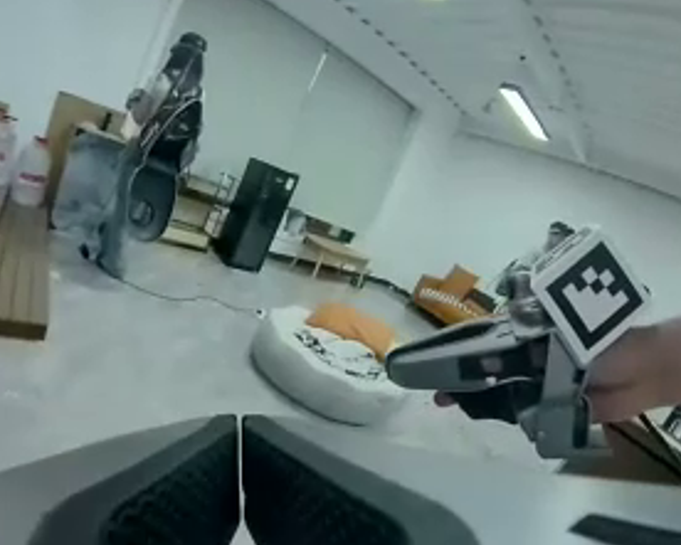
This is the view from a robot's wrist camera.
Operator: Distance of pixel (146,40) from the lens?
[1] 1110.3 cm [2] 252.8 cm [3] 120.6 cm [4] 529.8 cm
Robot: [2] 252.8 cm
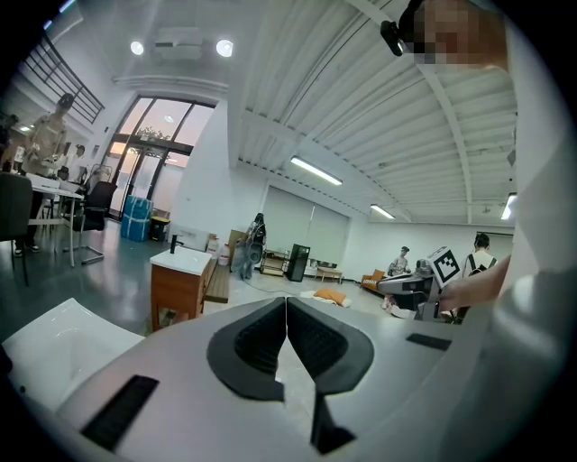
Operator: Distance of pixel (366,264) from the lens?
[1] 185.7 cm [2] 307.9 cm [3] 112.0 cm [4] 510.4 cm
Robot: [4] 510.4 cm
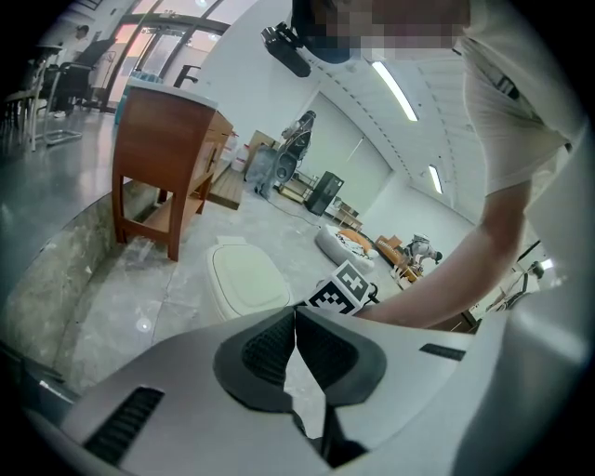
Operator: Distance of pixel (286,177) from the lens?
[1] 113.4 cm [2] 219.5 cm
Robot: [2] 219.5 cm
